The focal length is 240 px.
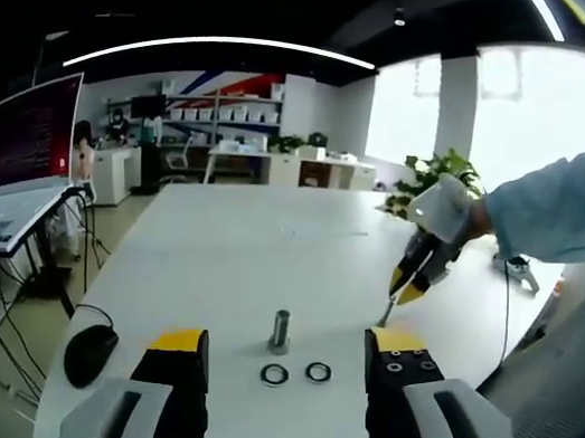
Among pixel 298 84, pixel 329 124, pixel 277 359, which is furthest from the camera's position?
pixel 329 124

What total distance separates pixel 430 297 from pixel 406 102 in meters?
3.85

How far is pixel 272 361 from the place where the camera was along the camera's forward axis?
0.895 feet

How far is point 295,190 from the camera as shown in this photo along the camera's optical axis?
1.18 m

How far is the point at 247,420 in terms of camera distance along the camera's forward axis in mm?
184

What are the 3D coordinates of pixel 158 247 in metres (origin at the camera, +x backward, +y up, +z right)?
(-0.501, -0.067, -0.322)

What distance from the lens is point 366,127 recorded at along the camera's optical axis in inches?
171.70

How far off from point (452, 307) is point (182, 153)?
476.7 cm

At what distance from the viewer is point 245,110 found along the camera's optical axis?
495.6 cm

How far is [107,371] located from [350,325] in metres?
0.37

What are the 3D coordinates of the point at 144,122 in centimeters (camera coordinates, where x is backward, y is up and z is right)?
(-310.1, 161.9, -240.3)

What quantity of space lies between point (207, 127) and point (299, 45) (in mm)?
2717

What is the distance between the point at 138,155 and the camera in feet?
10.38

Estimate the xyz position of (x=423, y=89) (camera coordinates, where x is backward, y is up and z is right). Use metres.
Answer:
(-2.825, 1.985, 2.018)

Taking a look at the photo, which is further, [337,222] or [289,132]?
[289,132]

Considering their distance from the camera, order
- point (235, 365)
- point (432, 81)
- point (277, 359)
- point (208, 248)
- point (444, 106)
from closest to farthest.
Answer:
point (235, 365), point (277, 359), point (208, 248), point (444, 106), point (432, 81)

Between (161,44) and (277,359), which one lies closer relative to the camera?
(277,359)

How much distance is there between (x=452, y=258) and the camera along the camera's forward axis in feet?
0.88

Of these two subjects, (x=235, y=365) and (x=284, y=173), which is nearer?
(x=235, y=365)

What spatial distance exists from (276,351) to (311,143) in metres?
3.81

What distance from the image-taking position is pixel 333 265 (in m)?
0.54

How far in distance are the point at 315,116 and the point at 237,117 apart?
191.3cm

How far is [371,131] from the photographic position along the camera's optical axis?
13.766 feet
